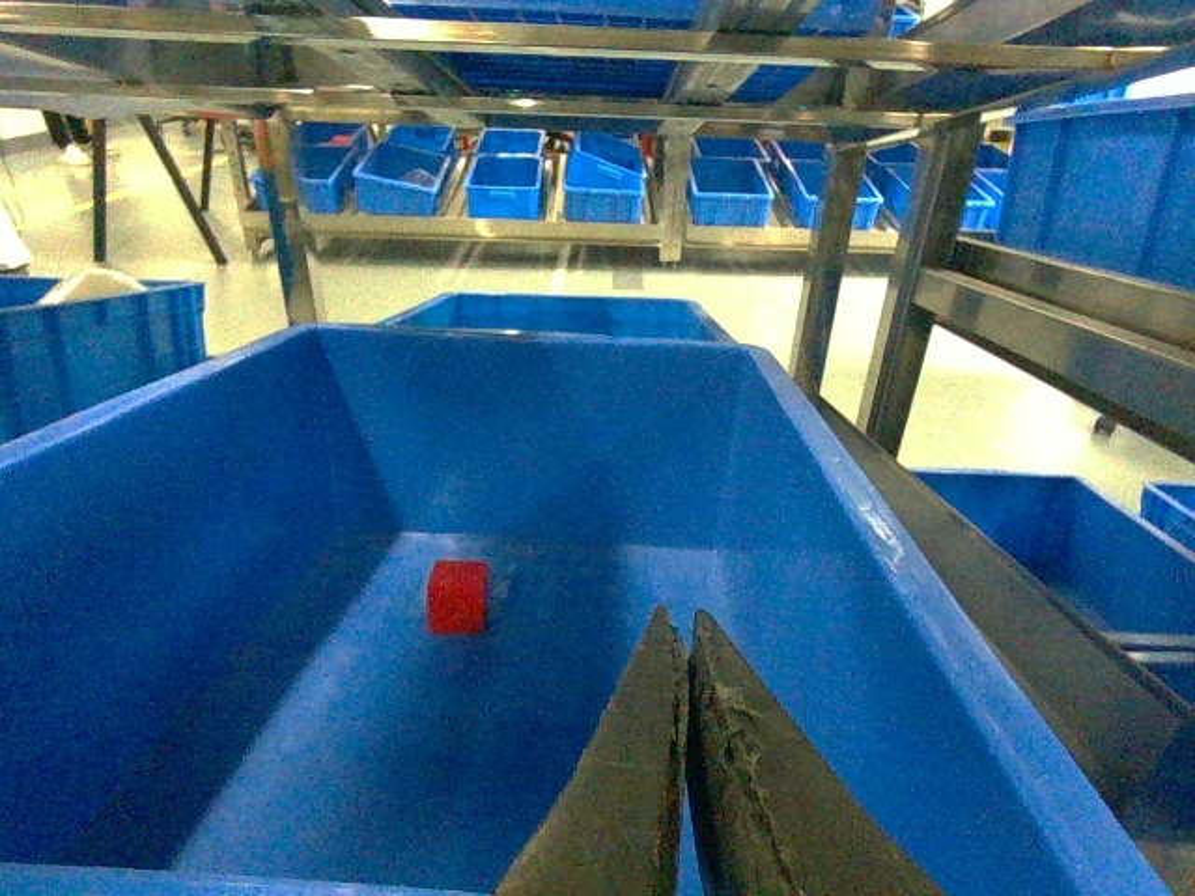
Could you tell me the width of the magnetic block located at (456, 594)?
The span of the magnetic block located at (456, 594) from edge to edge is 1.5 in.

